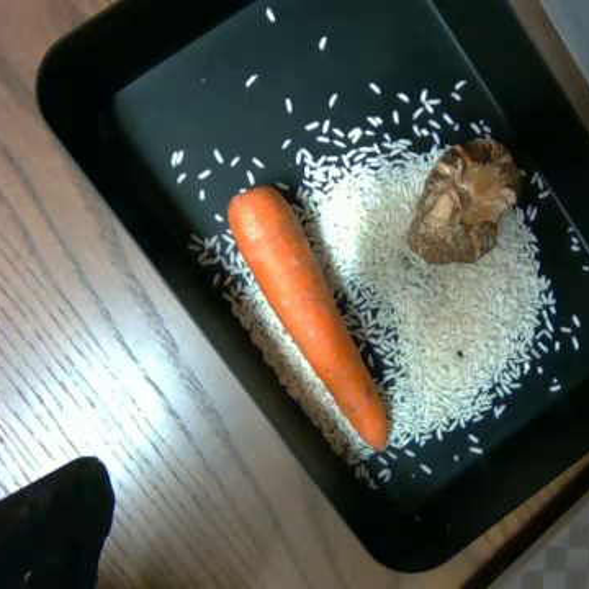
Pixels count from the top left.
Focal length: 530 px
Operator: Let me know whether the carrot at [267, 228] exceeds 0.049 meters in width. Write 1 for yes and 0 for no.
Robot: 0
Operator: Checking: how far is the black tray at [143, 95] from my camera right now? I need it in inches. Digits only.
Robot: 9.7
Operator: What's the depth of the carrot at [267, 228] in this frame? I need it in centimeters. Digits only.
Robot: 22.7
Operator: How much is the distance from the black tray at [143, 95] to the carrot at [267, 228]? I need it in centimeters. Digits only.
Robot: 9.1
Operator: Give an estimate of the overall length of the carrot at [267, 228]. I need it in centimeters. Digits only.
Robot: 13.3
